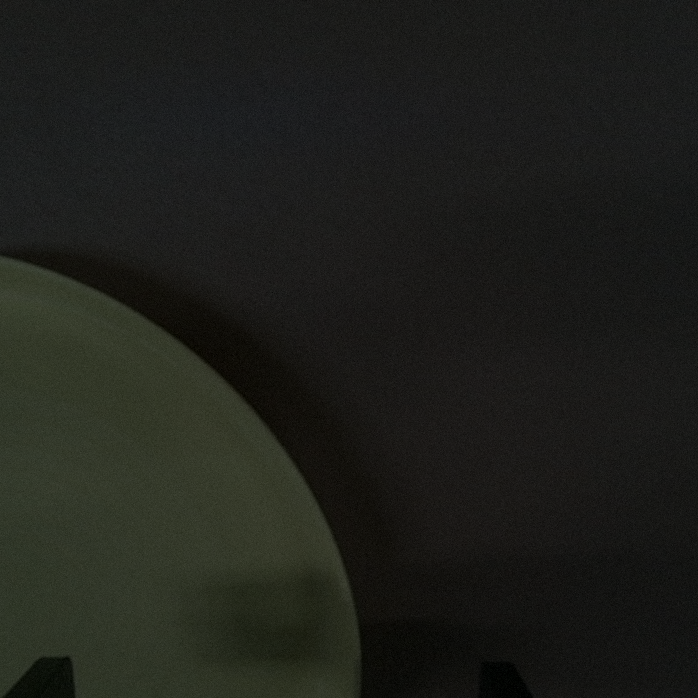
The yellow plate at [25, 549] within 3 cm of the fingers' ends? No
